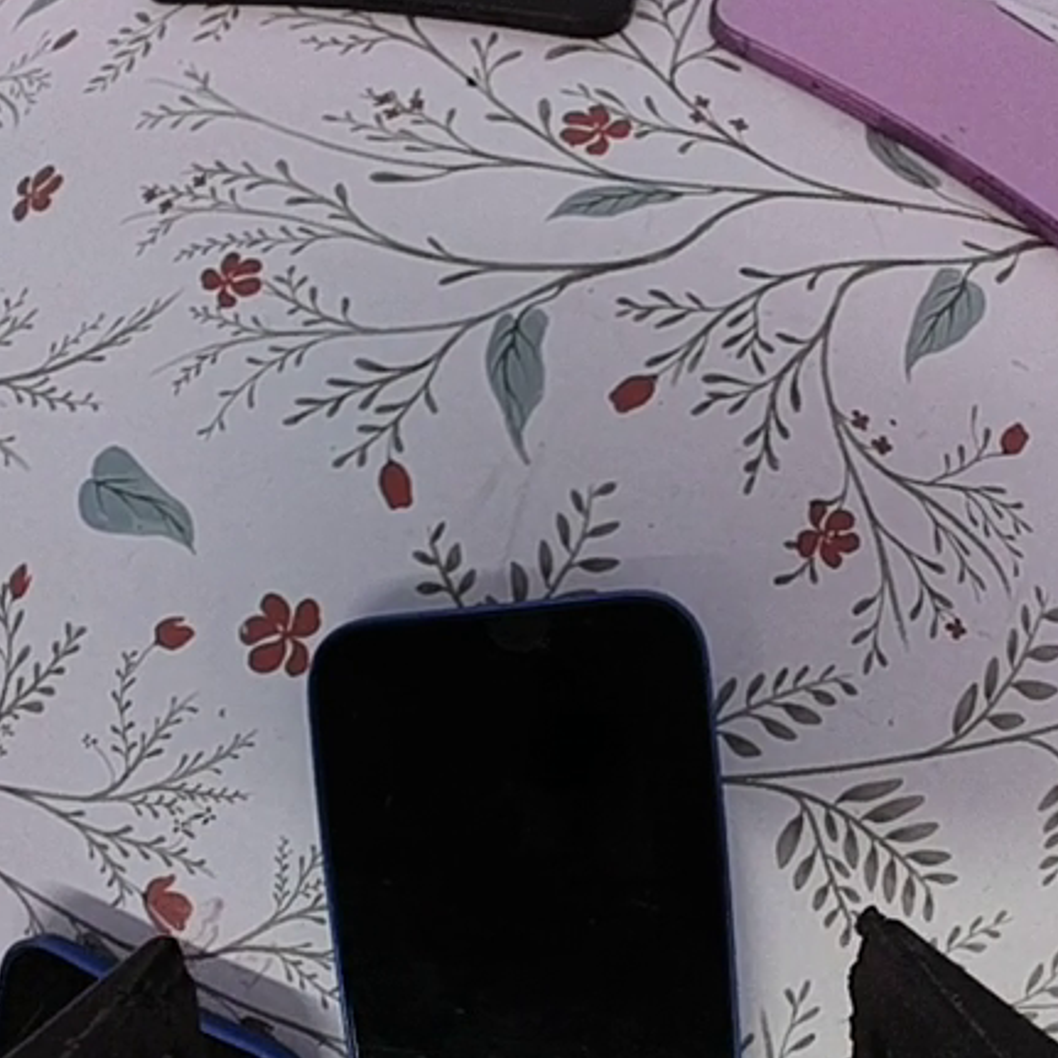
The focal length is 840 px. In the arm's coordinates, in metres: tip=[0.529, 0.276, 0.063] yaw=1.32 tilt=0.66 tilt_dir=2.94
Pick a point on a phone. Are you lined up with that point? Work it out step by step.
Phone: pixel (519, 759)
Spot straight below the gripper: (533, 915)
Offset right in the image ≈ -0.002 m
Offset up in the image ≈ 0.027 m
Image right, in the arm's axes = (cos(yaw), sin(yaw)) = (cos(1.32), sin(1.32)) = (0.248, 0.969)
Image up, in the arm's axes = (-sin(yaw), cos(yaw)) = (-0.969, 0.248)
Move = offset right × image right + offset up × image up = -0.002 × (0.248, 0.969) + 0.027 × (-0.969, 0.248) = (-0.027, 0.005) m
New position = tip + move = (0.529, 0.276) + (-0.027, 0.005) = (0.502, 0.281) m
Length of the move = √((-0.027)² + 0.005²) = 0.027 m
Lined up (within 0.02 m)? 0.027 ≥ 0.02, so no
